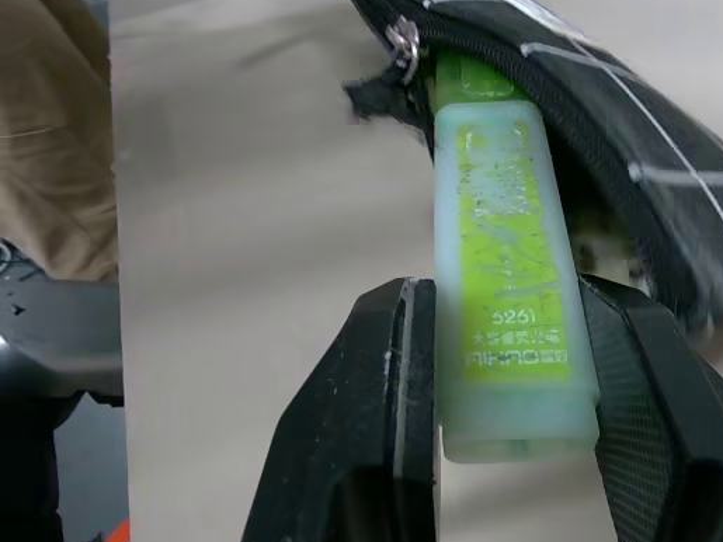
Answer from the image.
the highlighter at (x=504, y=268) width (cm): 2.3
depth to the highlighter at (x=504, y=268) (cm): 9.1
